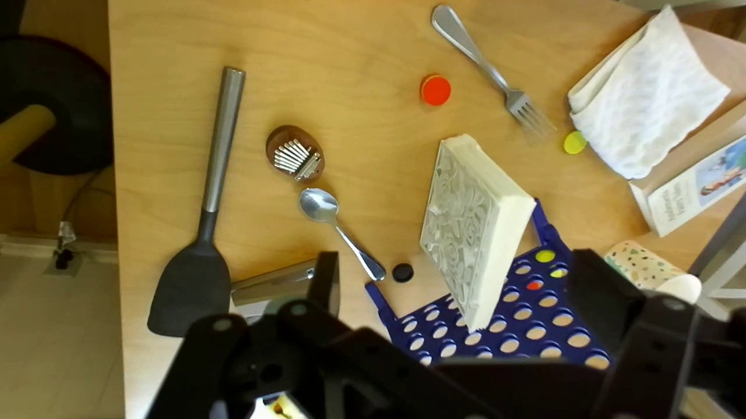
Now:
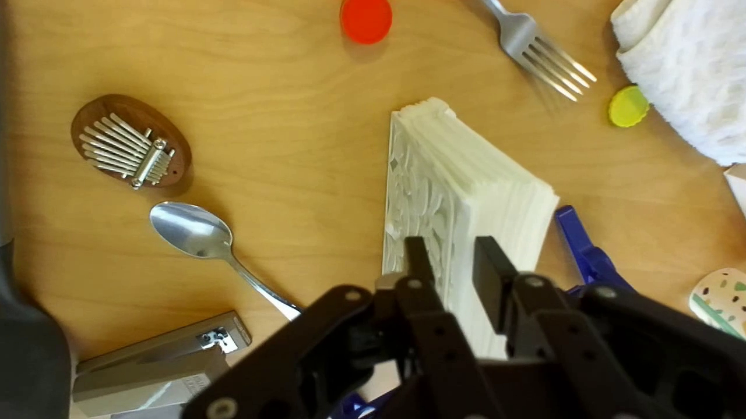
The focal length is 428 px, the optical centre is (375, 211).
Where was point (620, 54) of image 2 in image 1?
[572, 115]
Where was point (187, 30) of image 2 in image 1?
[335, 92]
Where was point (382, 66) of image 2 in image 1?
[438, 114]
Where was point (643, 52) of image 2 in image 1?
[584, 115]
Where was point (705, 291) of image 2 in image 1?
[613, 254]
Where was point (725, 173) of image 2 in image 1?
[628, 182]
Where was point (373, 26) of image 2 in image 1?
[440, 97]
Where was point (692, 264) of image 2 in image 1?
[607, 237]
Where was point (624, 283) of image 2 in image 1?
[565, 246]
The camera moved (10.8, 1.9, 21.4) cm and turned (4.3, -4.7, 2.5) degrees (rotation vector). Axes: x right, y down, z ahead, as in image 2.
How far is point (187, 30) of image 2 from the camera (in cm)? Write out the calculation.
In image 1: (335, 92)
Lens distortion: small
With the camera's turn undone = (335, 92) rotated by (-4.3, 4.7, -2.5) degrees = (366, 127)
Parallax in x = 366 - 187 = 179 px
Pixels from centre = 366 - 375 = -9 px
Depth = (focal length * move right - pixels from centre * move ahead) / parallax = (428 * 10.8 - (-9) * 21.4) / 179 = (4622.4 - (-192.6)) / 179 = 4815 / 179 = 26.9 cm
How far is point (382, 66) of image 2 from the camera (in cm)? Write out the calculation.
In image 1: (438, 114)
Lens distortion: small
With the camera's turn undone = (438, 114) rotated by (-4.3, 4.7, -2.5) degrees = (470, 143)
Parallax in x = 470 - 382 = 88 px
Pixels from centre = 470 - 375 = 95 px
Depth = (focal length * move right - pixels from centre * move ahead) / parallax = (428 * 10.8 - 95 * 21.4) / 88 = (4622.4 - 2033) / 88 = 2589.4 / 88 = 29.4 cm
